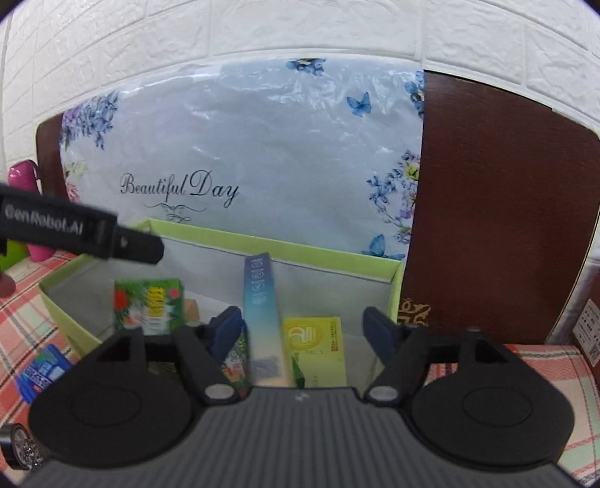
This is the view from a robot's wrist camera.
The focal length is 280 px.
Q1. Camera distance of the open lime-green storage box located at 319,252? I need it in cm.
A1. 22.8

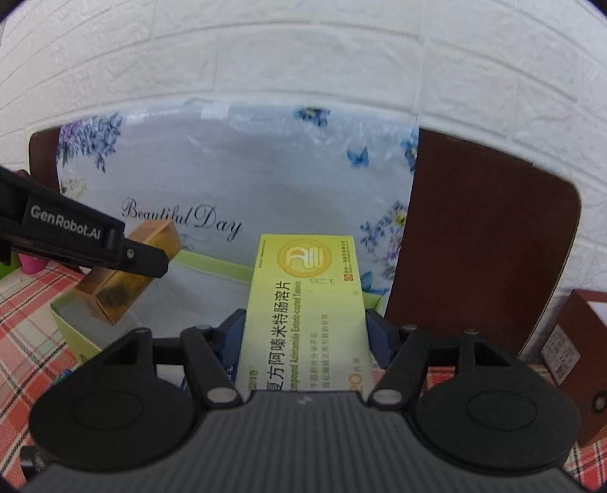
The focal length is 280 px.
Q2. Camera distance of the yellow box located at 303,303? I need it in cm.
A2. 14.1

